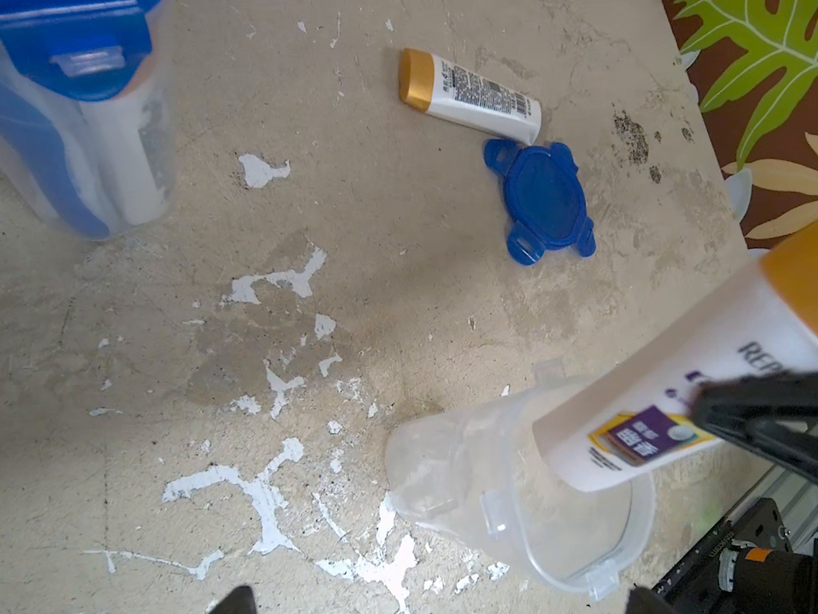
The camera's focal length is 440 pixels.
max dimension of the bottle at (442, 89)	0.12 m
